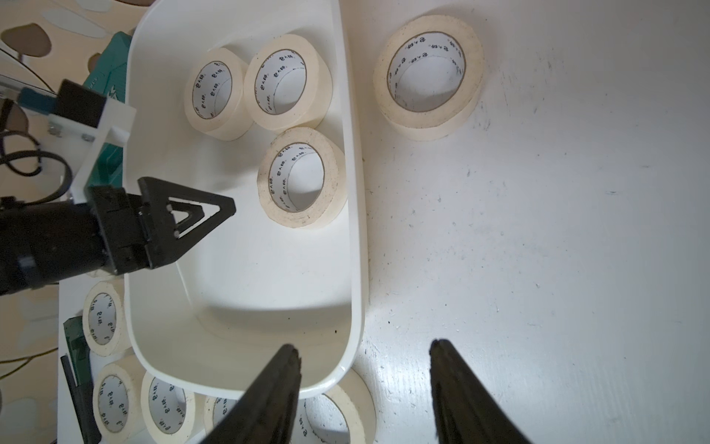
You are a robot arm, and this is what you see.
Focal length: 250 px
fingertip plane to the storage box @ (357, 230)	126 mm
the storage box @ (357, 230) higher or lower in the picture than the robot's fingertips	higher
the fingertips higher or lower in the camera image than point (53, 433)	higher
